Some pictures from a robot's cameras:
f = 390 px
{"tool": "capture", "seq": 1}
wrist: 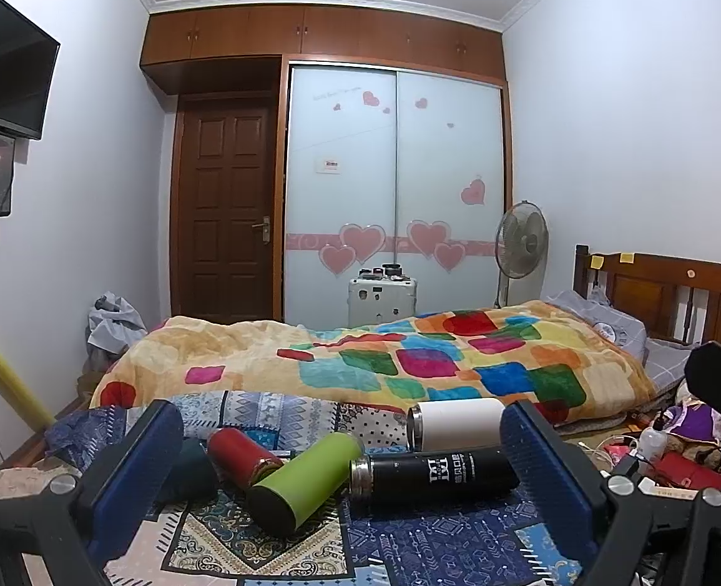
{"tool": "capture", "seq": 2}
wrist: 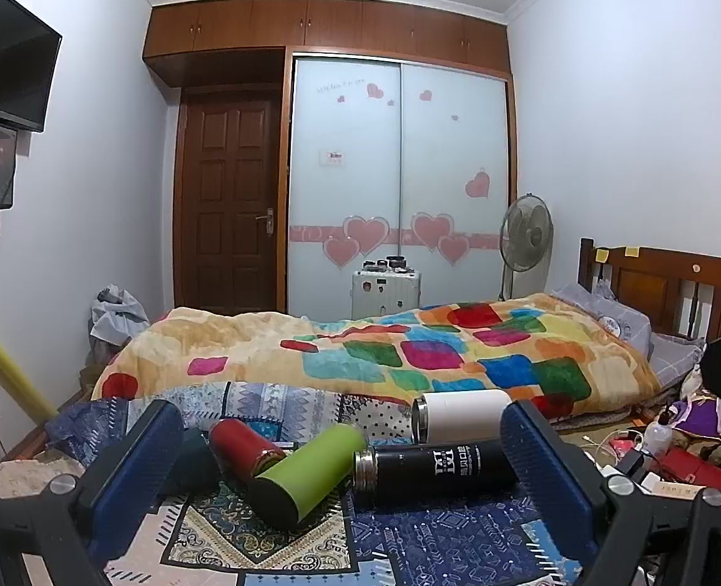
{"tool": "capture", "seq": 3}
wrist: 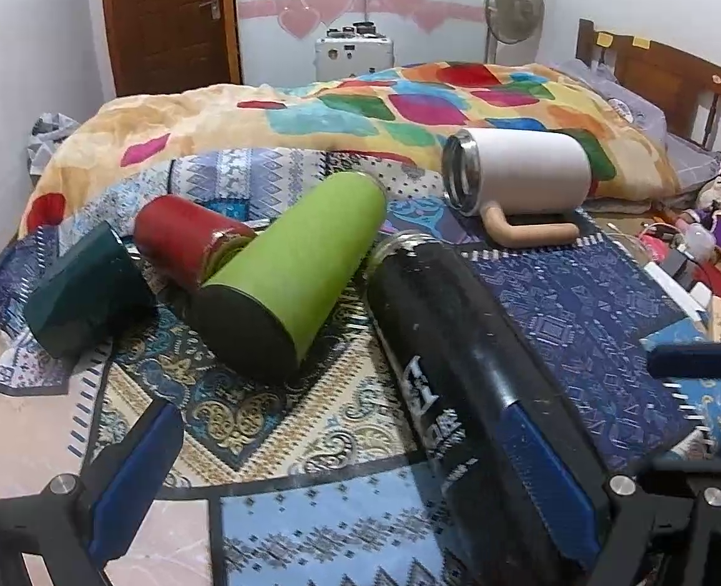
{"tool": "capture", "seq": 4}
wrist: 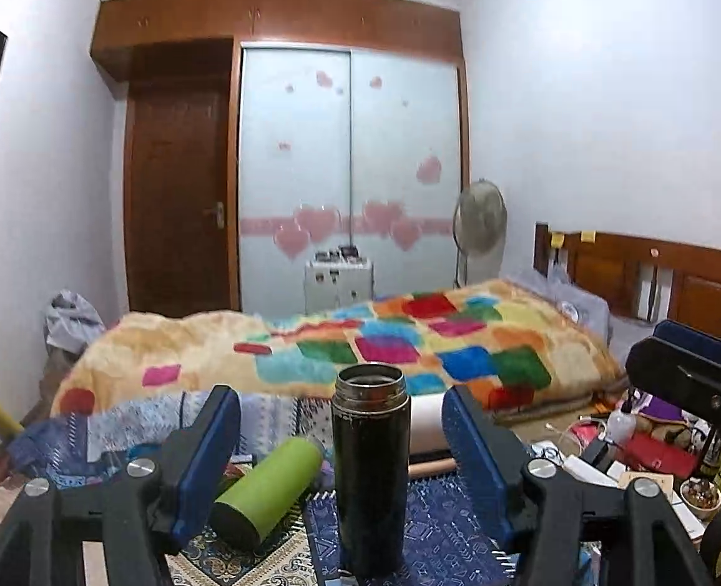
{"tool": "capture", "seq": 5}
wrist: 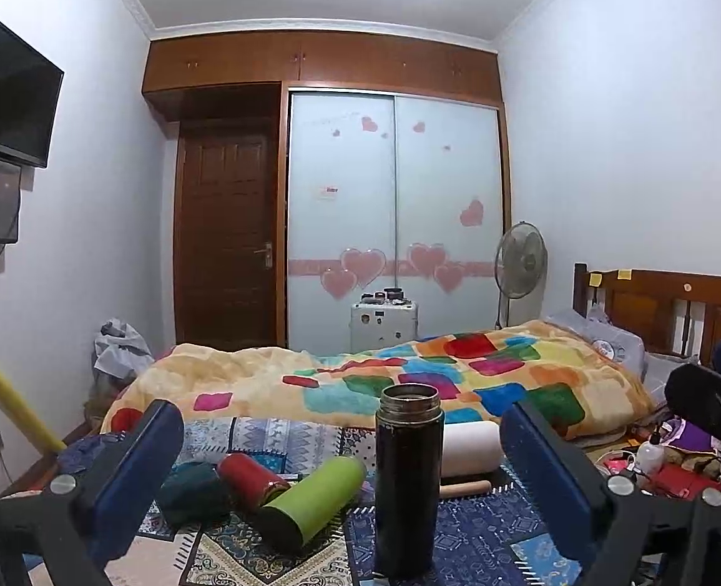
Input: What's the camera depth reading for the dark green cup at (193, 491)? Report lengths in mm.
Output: 380 millimeters.
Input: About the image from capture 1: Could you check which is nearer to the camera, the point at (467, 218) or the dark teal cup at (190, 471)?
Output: The dark teal cup at (190, 471).
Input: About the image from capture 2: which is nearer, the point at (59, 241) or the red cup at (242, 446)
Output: The red cup at (242, 446).
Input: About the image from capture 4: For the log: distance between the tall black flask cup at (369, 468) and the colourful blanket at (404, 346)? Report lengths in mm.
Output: 766 millimeters.
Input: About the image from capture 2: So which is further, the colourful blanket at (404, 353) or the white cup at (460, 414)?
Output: The colourful blanket.
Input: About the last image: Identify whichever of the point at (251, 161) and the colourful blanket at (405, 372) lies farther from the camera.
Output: The point at (251, 161).
